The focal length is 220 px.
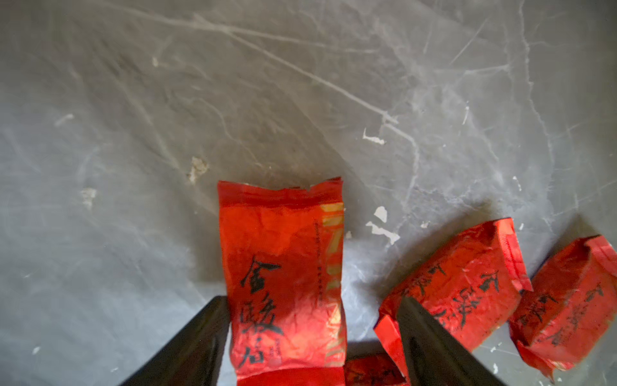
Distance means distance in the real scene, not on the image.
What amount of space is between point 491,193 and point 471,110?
0.173 ft

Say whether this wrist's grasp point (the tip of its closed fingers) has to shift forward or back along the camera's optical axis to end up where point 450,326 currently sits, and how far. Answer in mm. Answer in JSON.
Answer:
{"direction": "forward", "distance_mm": 18}

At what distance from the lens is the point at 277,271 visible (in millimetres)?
88

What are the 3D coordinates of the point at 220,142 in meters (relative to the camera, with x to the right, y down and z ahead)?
(-0.040, -0.018, 0.096)

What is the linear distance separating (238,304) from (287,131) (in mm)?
73

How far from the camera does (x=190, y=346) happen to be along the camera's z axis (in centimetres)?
6.7

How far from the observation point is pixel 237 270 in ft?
0.286

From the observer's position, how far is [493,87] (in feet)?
0.396

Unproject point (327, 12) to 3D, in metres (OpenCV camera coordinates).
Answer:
(0.008, -0.072, 0.095)

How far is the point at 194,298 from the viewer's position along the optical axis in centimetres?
10.8

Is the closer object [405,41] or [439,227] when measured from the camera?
[405,41]

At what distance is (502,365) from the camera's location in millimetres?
178

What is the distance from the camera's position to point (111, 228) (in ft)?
0.307

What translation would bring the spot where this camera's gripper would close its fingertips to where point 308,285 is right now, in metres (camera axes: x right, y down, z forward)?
(-0.001, -0.012, -0.005)

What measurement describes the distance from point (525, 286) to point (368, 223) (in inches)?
4.23

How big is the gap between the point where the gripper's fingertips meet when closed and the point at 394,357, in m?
0.063

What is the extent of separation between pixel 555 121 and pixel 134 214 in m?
0.241

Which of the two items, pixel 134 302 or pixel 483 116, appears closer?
pixel 134 302

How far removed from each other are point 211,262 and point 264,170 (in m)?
0.050

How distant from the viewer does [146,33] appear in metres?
0.082

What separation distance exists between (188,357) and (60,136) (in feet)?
0.299

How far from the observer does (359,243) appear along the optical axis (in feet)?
0.401

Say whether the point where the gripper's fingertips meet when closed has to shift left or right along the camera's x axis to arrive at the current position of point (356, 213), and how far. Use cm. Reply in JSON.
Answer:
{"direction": "right", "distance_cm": 2.5}

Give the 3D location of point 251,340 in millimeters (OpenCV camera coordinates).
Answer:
(-24, 58, 87)

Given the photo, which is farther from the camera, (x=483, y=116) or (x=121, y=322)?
(x=483, y=116)
